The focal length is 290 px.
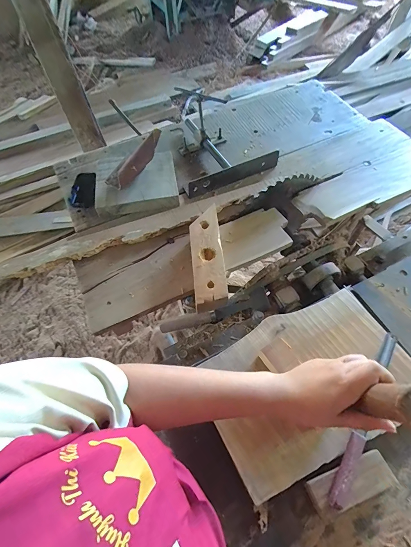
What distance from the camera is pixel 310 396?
30.3 cm

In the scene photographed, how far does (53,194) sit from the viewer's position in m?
1.878

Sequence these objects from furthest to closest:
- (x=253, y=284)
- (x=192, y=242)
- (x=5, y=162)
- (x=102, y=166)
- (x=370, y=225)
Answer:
(x=5, y=162)
(x=370, y=225)
(x=102, y=166)
(x=253, y=284)
(x=192, y=242)

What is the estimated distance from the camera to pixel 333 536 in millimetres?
421

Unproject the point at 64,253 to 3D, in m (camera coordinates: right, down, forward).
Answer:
(-0.307, -0.044, 0.623)

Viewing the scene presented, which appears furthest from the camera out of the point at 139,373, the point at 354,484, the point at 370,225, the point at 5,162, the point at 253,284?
the point at 5,162

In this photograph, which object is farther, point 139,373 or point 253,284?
point 253,284

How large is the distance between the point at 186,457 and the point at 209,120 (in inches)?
35.29

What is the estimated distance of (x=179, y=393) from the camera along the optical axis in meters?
0.321

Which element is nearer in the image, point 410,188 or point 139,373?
point 139,373

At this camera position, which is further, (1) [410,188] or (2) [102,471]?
(1) [410,188]

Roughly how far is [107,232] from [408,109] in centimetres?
213.3

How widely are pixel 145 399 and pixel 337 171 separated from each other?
2.370ft

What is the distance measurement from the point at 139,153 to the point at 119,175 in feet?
0.227

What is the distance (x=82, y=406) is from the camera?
0.264 m

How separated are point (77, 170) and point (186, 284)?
0.496 metres

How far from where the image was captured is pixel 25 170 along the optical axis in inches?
84.97

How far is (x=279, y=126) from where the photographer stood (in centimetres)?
85.6

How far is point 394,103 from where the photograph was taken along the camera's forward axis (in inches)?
72.56

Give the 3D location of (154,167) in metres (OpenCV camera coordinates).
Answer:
(-0.130, -0.271, 0.732)

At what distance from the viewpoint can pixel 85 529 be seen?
0.171 meters

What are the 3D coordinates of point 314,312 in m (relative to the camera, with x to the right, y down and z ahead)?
(0.219, 0.078, 0.575)

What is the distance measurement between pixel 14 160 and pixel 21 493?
2.622 meters
